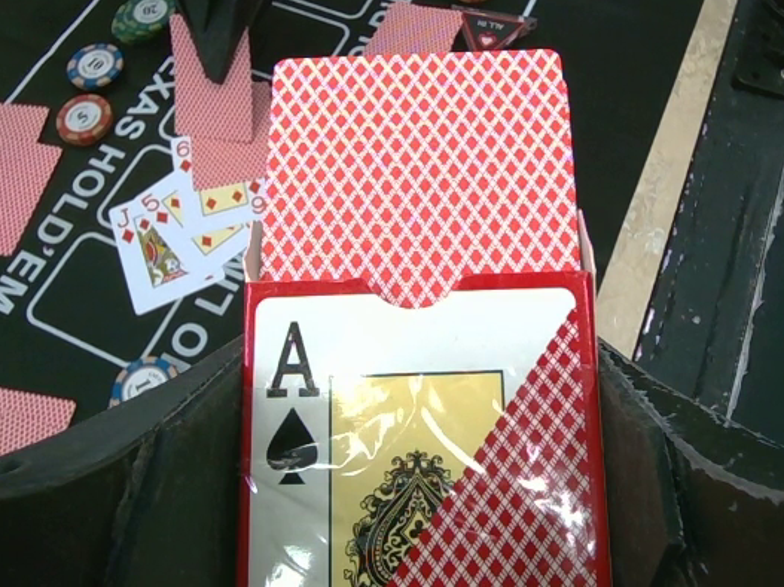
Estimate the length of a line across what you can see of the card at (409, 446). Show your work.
Real size ≈ 3.9 cm
Edge pixels: (404, 309), (413, 546)
Apparent size = √((413 − 404)² + (546 − 309)²) = 237 px
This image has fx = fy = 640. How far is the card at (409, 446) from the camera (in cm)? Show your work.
Depth = focal length × real size ÷ apparent size = 640 × 3.9 ÷ 237 = 10.5 cm
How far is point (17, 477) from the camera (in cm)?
6.8
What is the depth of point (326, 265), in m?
0.120
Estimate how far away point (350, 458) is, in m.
0.108
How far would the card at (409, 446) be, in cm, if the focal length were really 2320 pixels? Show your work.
Depth = focal length × real size ÷ apparent size = 2320 × 3.9 ÷ 237 = 38.2 cm
